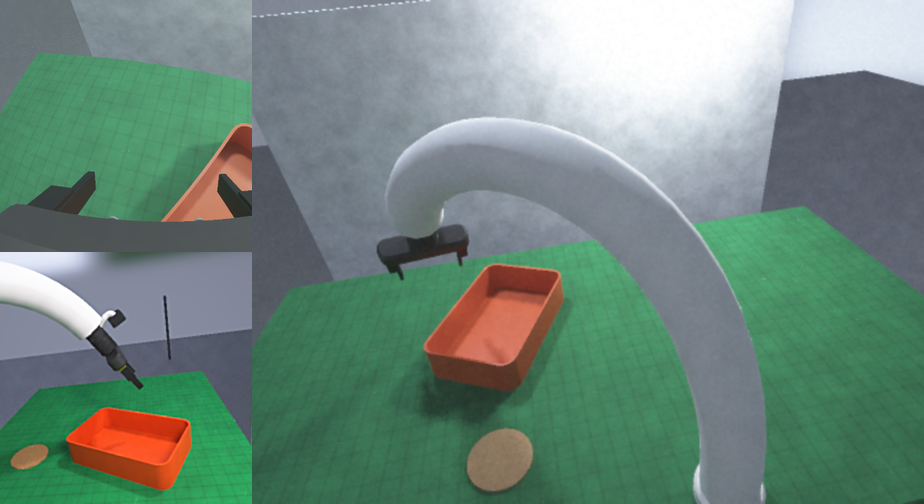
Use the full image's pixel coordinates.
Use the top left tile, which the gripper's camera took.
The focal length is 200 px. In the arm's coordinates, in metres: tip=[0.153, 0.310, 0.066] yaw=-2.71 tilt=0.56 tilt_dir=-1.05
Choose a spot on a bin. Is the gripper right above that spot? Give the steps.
Bin: at (250, 172)
Where the gripper would land: (161, 199)
Offset right in the picture ≈ 0.142 m
Offset up in the picture ≈ 0.036 m
Picture right, in the arm's axes = (cos(yaw), sin(yaw)) = (cos(-2.71), sin(-2.71)) = (-0.908, -0.418)
Picture up, in the arm's axes = (-sin(yaw), cos(yaw)) = (0.418, -0.908)
Move = offset right × picture right + offset up × picture up = 0.142 × (-0.908, -0.418) + 0.036 × (0.418, -0.908) = (-0.114, -0.092) m
Goal = tip + move = (0.153, 0.310) + (-0.114, -0.092) = (0.039, 0.218) m
Length of the move = √((-0.114)² + (-0.092)²) = 0.146 m
Lined up (within 0.02 m)? 0.146 ≥ 0.02, so no
